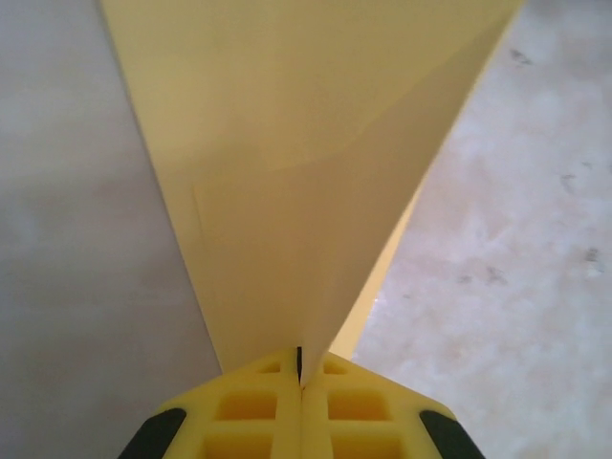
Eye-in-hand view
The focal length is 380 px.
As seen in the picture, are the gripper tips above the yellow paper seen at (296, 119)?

no

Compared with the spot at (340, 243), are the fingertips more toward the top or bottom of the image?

bottom

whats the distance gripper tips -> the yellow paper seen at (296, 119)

6.6 cm

